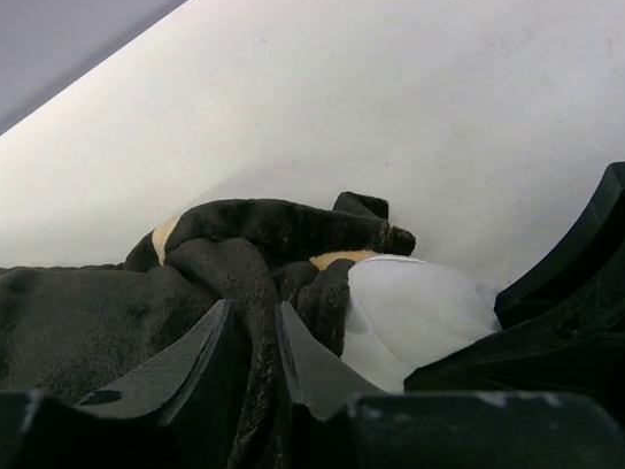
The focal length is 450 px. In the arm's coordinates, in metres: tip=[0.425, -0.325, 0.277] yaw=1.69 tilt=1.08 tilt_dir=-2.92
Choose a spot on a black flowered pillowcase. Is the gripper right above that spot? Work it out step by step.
Black flowered pillowcase: at (44, 321)
Spot straight below the gripper: (322, 330)
Error right in the picture ≈ -0.137 m
Error up in the picture ≈ -0.002 m
Picture right, in the arm's axes = (cos(yaw), sin(yaw)) = (cos(1.69), sin(1.69)) = (-0.119, 0.993)
Picture up, in the arm's axes = (-sin(yaw), cos(yaw)) = (-0.993, -0.119)
Move = error right × picture right + error up × picture up = -0.137 × (-0.119, 0.993) + (-0.002) × (-0.993, -0.119) = (0.018, -0.136) m
Target = tip + move = (0.425, -0.325) + (0.018, -0.136) = (0.443, -0.461) m
Length of the move = √(0.018² + (-0.136)²) = 0.137 m
Lined up (within 0.02 m)? 0.137 ≥ 0.02, so no
